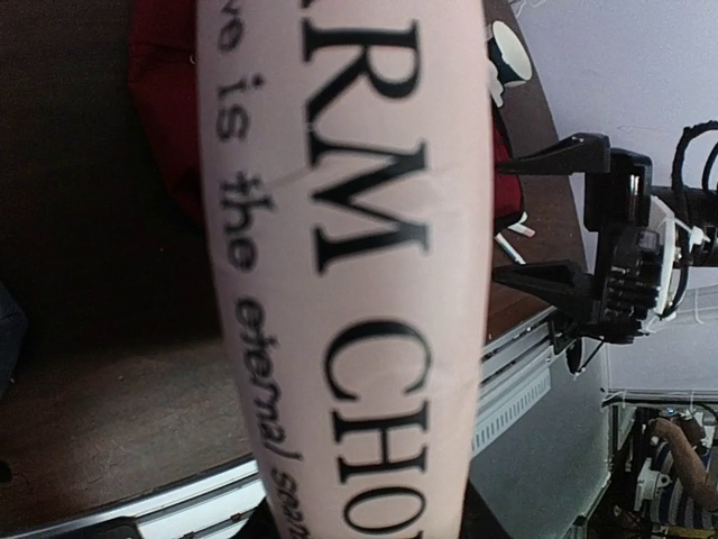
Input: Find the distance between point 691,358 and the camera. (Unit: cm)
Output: 59.0
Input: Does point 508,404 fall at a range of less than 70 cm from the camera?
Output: Yes
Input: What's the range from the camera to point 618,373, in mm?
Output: 733
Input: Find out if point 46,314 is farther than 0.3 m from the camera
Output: No
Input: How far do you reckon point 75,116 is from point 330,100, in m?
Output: 0.283
